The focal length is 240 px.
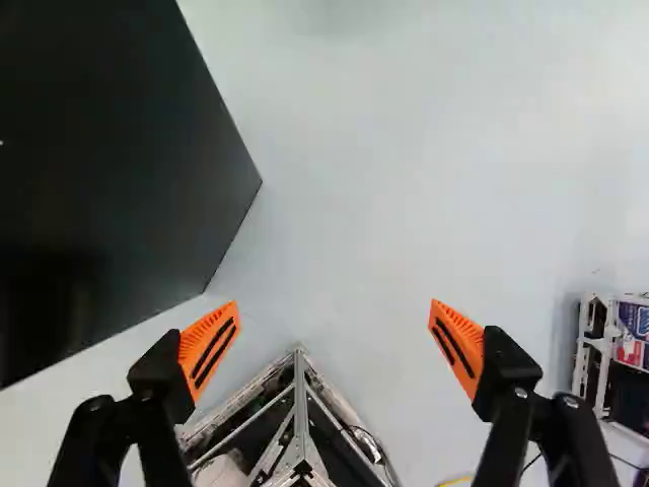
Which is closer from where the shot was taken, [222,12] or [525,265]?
[222,12]

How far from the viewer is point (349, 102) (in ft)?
3.097

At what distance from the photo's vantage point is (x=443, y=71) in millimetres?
1007

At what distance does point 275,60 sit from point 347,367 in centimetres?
120.4

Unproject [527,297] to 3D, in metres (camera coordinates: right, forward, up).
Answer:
(0.870, 1.079, -0.199)

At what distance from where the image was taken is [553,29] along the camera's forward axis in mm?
1097

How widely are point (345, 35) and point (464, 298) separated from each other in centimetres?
117.2

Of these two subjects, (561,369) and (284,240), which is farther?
(561,369)

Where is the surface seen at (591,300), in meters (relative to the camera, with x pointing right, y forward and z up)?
(1.153, 1.058, -0.213)

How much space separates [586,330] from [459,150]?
1.000 metres

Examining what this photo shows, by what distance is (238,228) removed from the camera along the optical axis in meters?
0.882

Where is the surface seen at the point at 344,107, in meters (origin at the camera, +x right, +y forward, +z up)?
(0.039, 0.941, 0.570)

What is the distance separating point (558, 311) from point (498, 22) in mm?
1343

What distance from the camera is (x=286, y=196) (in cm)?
90.8

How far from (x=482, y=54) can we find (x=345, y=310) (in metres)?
1.252

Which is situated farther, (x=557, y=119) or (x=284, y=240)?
(x=557, y=119)

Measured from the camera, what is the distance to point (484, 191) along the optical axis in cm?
103.9

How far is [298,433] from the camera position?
430 mm

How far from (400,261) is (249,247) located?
0.585 metres

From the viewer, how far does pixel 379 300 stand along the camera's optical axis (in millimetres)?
968

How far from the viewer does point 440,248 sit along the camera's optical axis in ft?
3.308
